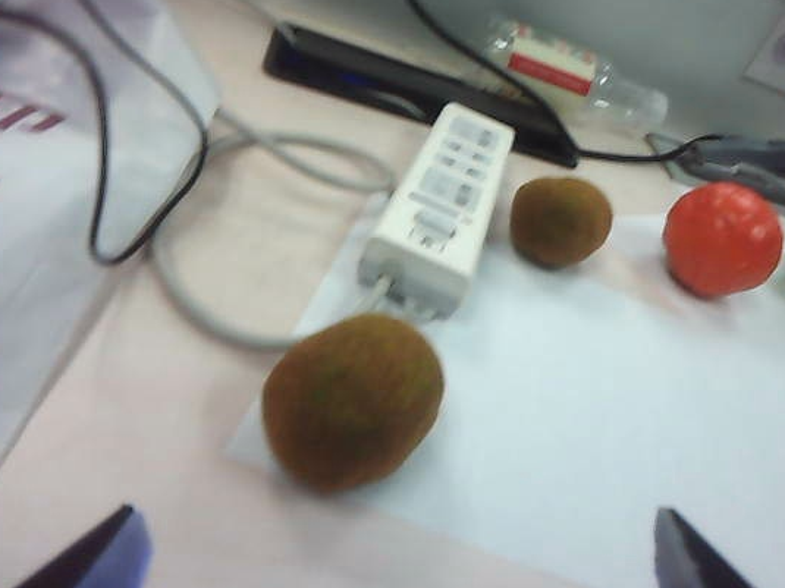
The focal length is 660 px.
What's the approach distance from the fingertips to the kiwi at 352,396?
10.9 centimeters.
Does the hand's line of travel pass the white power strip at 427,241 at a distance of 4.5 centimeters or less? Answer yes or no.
No.
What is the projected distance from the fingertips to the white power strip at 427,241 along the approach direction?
23.1 centimeters.
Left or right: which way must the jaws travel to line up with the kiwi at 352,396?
Left.
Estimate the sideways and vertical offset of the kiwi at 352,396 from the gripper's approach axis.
Left by 2.9 centimeters; down by 7.4 centimeters.
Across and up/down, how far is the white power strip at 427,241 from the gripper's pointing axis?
Left by 1.0 centimeters; down by 7.9 centimeters.
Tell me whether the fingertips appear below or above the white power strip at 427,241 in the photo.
Below.
